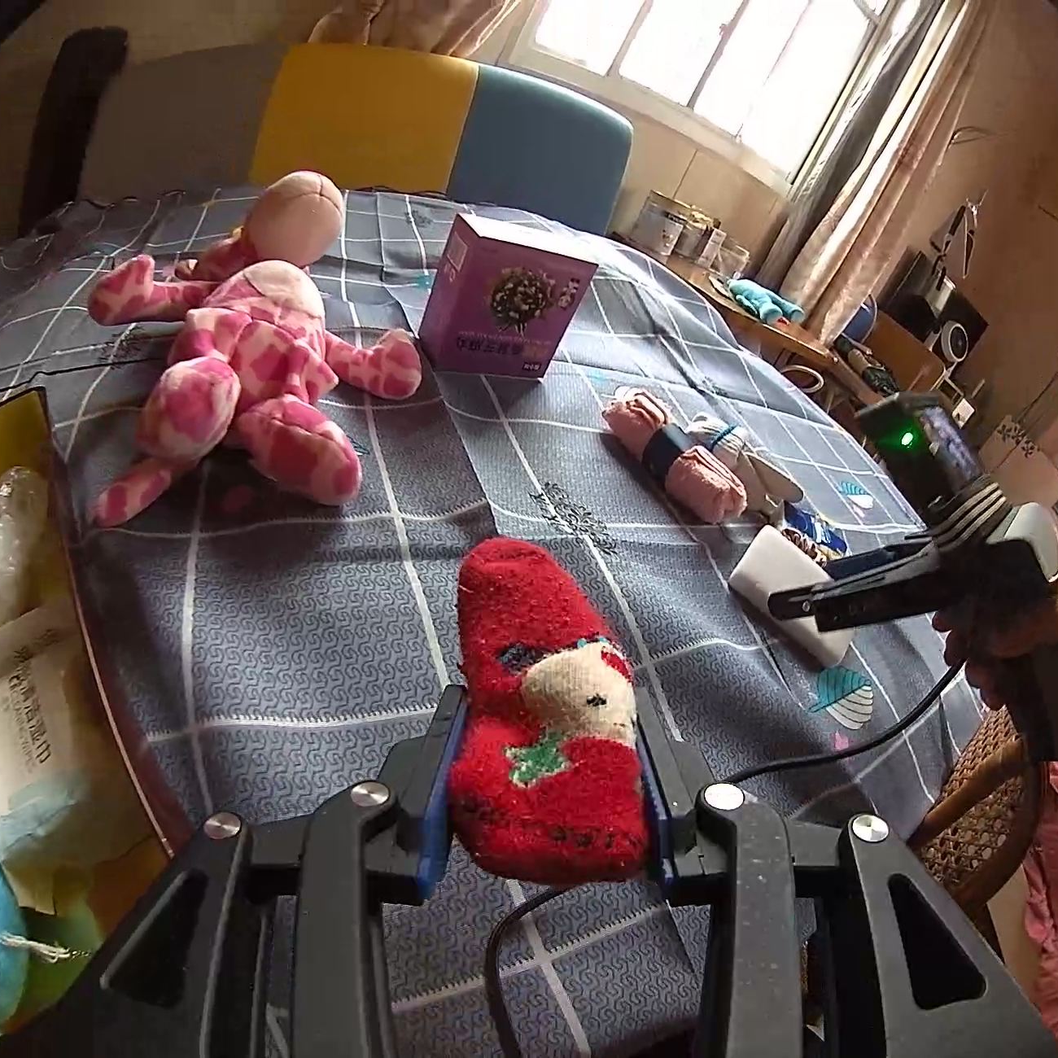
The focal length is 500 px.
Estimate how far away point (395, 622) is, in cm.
20.6
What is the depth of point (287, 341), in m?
0.205
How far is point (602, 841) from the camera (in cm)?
7.3
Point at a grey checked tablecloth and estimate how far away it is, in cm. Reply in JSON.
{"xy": [287, 619], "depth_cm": 18.7}
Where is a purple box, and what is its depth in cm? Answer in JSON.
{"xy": [503, 304], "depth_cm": 33.0}
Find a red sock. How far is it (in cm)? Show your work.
Pixel: (548, 715)
Endpoints: (469, 716), (634, 703)
Size in the image = sqrt((634 - 469)^2 + (716 - 703)^2) = 166 px
True size: about 3.4 cm
Depth = focal length * true size / size in the image = 500 * 3.4 / 166 = 10.2 cm
